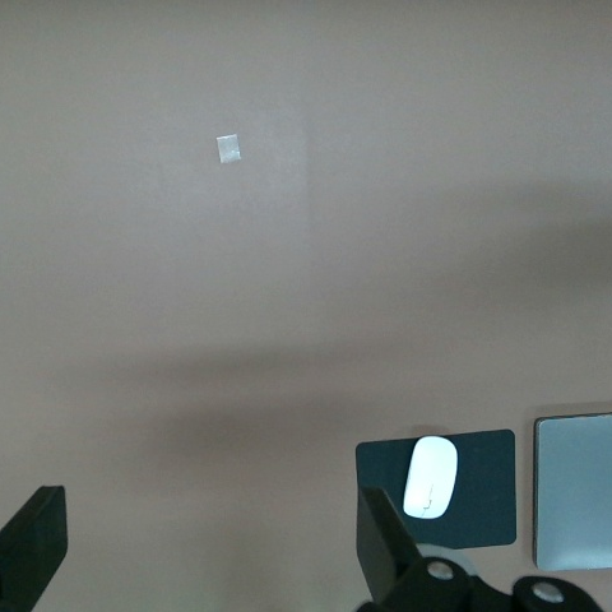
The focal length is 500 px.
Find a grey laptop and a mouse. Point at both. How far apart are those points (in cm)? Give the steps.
Grey laptop: pixel (589, 458), depth ≈ 63.3 cm
Mouse: pixel (434, 464), depth ≈ 62.6 cm
Offset across the image ≈ 20.5 cm
Depth offset = 63.3 − 62.6 = 0.7 cm
Distance = √(offset across the image² + depth offset²) = √(20.5² + 0.7²) = 20.5 cm
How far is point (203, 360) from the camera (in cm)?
62.5
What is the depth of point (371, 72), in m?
0.568
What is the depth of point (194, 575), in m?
0.674
